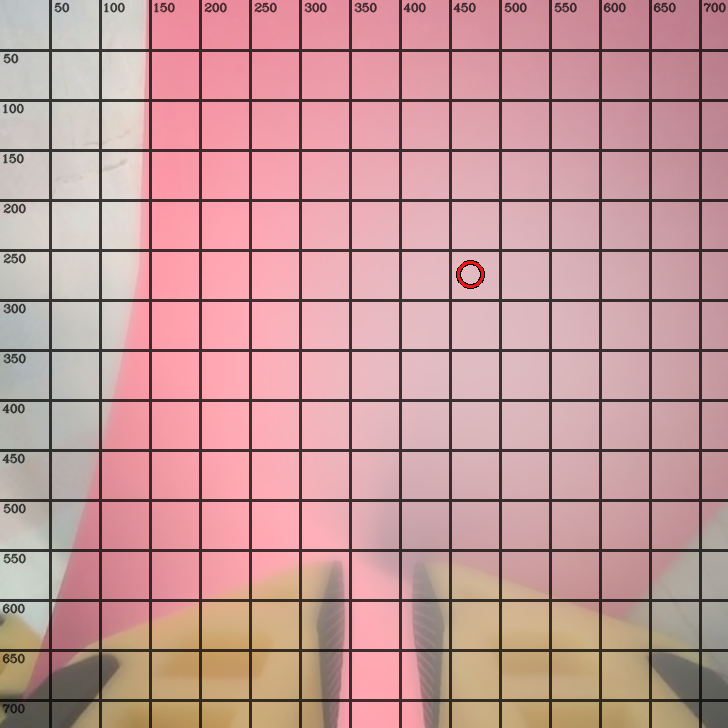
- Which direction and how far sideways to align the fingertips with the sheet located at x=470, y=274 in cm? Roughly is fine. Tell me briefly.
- Probably 1 cm right.
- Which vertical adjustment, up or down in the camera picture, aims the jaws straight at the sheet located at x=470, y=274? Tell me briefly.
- Up, in the image.
